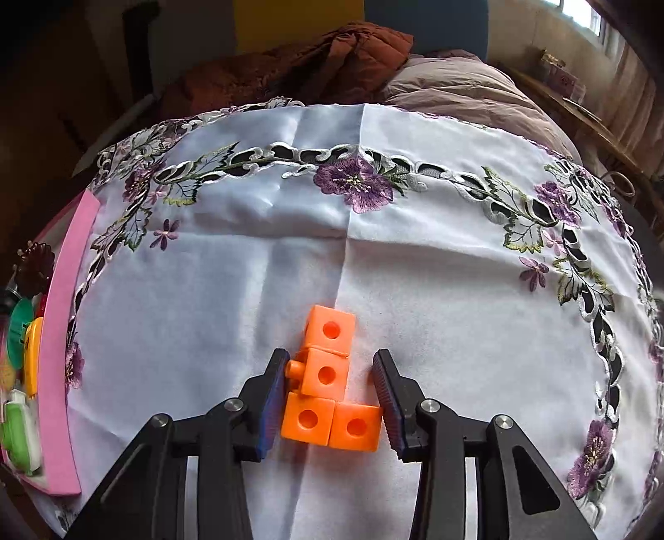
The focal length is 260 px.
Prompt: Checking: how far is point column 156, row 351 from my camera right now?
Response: 0.121 metres or so.

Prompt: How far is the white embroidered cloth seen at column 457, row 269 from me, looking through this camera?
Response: Approximately 0.140 metres.

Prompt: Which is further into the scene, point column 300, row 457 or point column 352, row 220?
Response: That's point column 352, row 220.

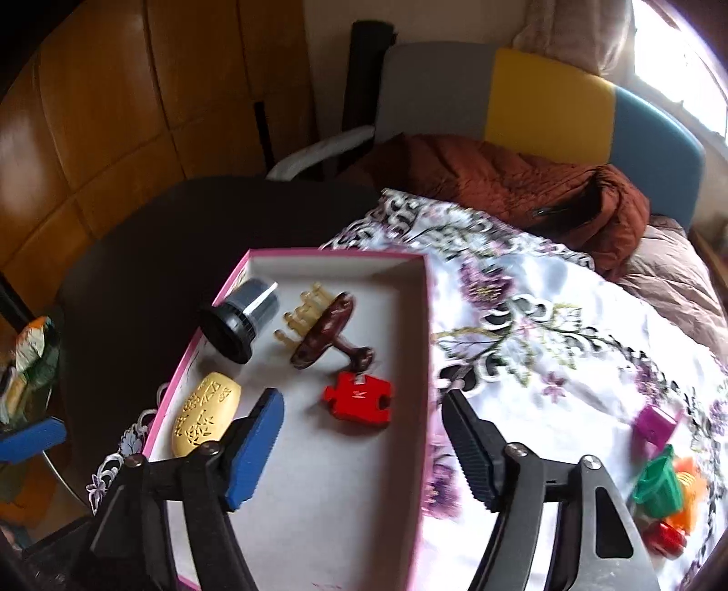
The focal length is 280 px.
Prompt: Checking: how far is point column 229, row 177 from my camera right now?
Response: 0.559 metres or so.

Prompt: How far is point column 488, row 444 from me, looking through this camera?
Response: Approximately 0.074 metres.

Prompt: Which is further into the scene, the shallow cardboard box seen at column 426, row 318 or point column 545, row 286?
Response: That's point column 545, row 286.

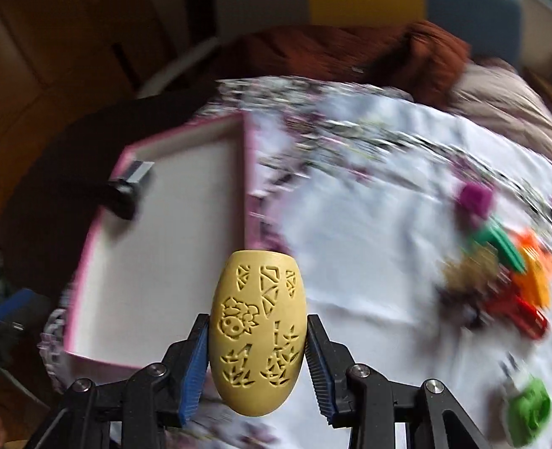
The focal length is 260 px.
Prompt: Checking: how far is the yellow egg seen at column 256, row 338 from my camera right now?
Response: 0.093 metres or so.

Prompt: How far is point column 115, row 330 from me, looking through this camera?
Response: Approximately 0.199 metres.

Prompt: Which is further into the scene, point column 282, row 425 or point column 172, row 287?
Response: That's point column 172, row 287.

